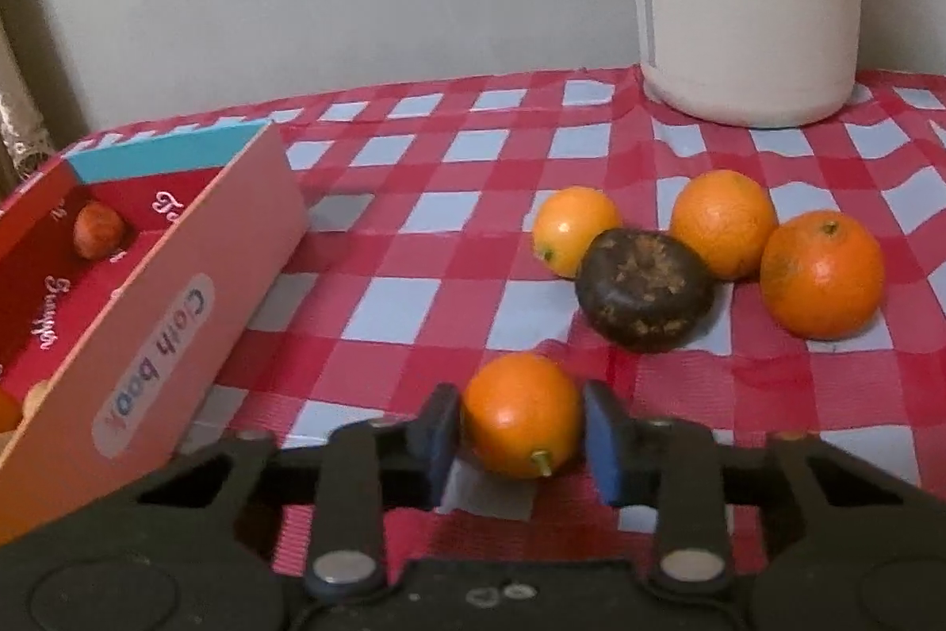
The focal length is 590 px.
true width of the dark brown fruit at column 643, row 290 (centimeters): 4
the dark brown fruit at column 643, row 290 camera distance (centimeters): 17
line length the dark brown fruit at column 643, row 290 to the small fruit at column 823, row 265 (centimeters): 6
distance camera to the small fruit at column 823, row 265 (centimeters): 16
